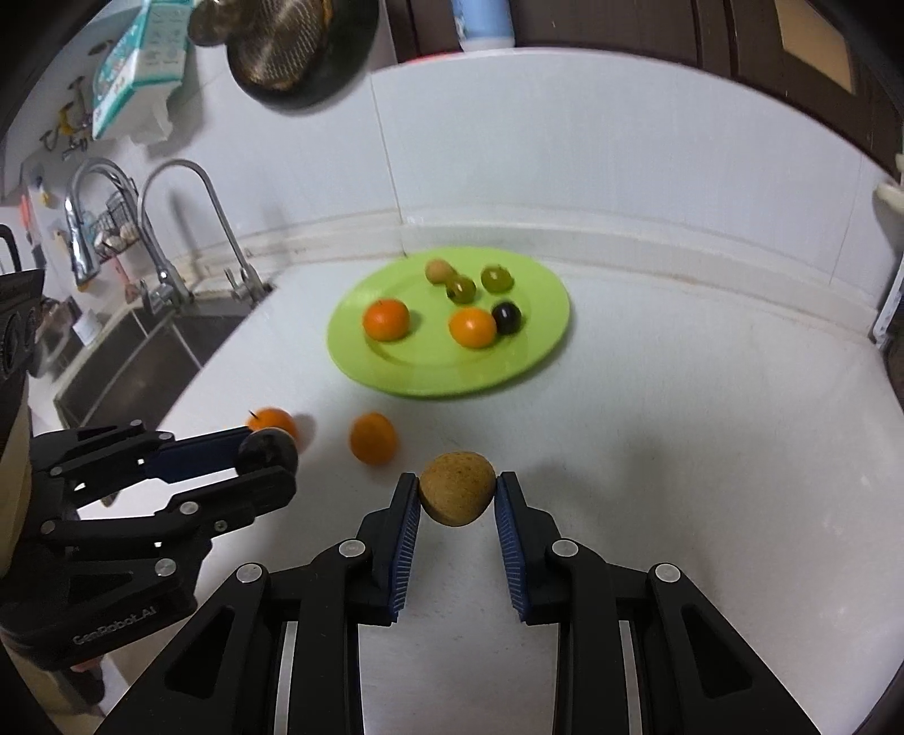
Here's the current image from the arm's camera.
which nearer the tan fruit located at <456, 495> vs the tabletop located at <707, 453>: The tan fruit
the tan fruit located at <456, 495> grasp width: 2.4 cm
